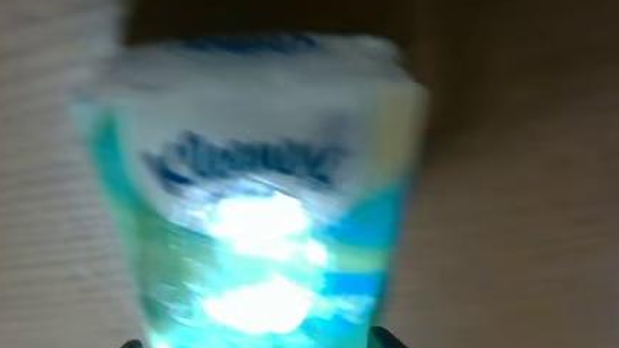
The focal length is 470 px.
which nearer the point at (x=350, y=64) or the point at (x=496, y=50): the point at (x=350, y=64)
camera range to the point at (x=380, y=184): 7.7 cm
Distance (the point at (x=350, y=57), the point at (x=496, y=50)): 3.4 cm
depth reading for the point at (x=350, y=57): 7.5 cm
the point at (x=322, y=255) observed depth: 8.1 cm
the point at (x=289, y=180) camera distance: 7.3 cm
